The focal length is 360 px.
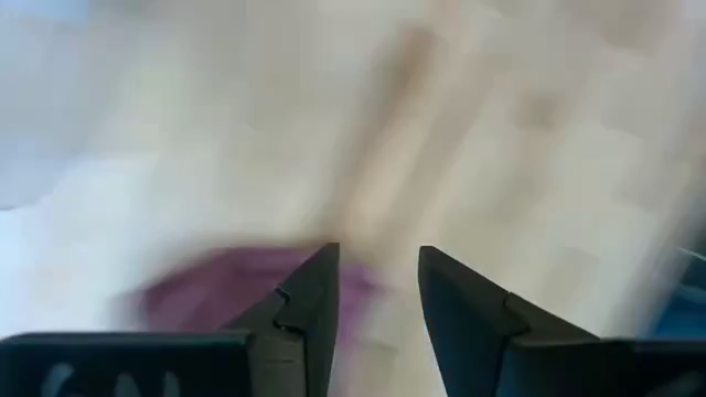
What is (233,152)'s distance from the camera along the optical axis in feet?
0.935

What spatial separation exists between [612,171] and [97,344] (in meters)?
0.479

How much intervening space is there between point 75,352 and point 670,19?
543mm

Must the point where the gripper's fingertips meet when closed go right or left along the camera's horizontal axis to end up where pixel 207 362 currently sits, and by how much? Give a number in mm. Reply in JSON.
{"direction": "left", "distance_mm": 25}

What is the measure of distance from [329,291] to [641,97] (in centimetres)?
46.5

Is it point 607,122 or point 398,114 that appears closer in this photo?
point 398,114

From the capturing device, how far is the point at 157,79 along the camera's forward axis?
26.1 centimetres

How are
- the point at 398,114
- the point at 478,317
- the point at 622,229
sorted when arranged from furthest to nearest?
1. the point at 622,229
2. the point at 398,114
3. the point at 478,317

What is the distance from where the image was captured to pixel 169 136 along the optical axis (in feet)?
0.887

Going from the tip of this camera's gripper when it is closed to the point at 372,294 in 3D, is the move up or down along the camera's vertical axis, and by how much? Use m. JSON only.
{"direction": "down", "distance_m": 0.069}

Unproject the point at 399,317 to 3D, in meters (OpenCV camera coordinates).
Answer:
(0.044, 0.114, 0.354)

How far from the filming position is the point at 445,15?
312 mm

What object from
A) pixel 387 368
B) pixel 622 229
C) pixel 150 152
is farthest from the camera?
pixel 622 229

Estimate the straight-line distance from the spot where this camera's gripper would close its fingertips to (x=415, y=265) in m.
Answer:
0.247

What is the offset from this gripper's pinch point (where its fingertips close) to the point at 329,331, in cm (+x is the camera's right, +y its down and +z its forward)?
(-1.6, 1.0, -2.8)

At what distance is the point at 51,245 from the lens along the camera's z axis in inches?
10.32

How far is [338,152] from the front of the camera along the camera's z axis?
308mm

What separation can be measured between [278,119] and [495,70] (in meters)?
0.207

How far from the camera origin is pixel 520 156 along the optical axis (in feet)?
1.173

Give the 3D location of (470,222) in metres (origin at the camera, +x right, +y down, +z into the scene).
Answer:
(0.114, 0.020, 0.356)

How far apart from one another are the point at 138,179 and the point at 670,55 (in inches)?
21.35

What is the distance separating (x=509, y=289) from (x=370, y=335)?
0.160m

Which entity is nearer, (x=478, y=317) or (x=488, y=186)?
(x=478, y=317)

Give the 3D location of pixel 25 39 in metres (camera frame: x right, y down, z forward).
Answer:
(-0.220, -0.109, 0.237)

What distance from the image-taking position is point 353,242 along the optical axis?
32.6 centimetres

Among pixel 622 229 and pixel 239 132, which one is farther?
pixel 622 229

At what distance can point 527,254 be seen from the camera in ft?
1.254
